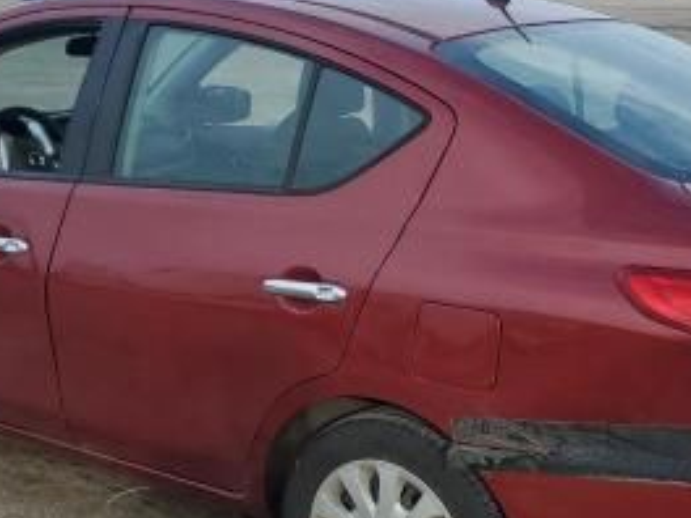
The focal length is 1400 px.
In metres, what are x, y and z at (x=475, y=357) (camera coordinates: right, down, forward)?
(0.28, 0.22, 3.08)

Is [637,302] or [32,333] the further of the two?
[32,333]

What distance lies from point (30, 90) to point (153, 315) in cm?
128

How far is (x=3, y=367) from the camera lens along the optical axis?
4.15m

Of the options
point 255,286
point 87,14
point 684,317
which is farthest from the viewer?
point 87,14

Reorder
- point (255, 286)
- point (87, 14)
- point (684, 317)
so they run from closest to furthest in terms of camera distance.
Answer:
1. point (684, 317)
2. point (255, 286)
3. point (87, 14)

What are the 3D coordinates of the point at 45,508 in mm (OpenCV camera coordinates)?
(-975, 813, 4489)

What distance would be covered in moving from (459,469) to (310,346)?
48cm

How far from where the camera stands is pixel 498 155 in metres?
3.17

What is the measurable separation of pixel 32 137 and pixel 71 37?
1.85 feet

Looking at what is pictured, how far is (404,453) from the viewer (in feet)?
10.5

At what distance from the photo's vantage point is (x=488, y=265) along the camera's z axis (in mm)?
3079

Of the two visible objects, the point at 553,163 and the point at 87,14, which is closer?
the point at 553,163

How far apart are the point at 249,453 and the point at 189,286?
459mm

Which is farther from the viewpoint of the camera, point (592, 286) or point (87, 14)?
point (87, 14)

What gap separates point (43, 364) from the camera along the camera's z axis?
4.02 meters

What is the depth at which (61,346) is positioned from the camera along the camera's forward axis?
3.94m

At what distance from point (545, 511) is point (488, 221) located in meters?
0.65

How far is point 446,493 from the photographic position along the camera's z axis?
316 centimetres

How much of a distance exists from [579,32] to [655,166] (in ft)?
3.23

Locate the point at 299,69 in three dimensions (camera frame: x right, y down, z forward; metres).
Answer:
(-0.12, -0.48, 3.59)

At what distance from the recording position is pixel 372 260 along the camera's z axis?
3.24 metres

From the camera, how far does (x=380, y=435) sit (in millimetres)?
3253
